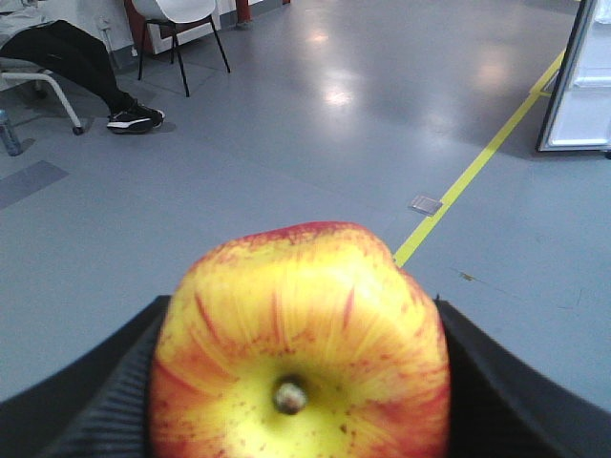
apple in frame: yes
